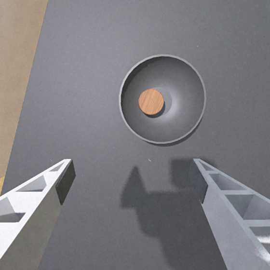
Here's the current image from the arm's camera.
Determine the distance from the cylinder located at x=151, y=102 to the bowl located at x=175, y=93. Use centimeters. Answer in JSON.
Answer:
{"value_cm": 6.3}
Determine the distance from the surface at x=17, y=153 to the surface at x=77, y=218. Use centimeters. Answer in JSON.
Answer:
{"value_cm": 18.9}
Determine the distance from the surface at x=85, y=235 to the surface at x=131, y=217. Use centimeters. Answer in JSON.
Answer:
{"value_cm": 11.7}
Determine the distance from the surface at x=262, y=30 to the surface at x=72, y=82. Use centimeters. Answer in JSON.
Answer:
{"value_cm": 37.1}
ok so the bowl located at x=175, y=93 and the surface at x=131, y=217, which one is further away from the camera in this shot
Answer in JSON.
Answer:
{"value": "surface at x=131, y=217"}
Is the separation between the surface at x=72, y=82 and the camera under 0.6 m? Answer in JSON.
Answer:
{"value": true}
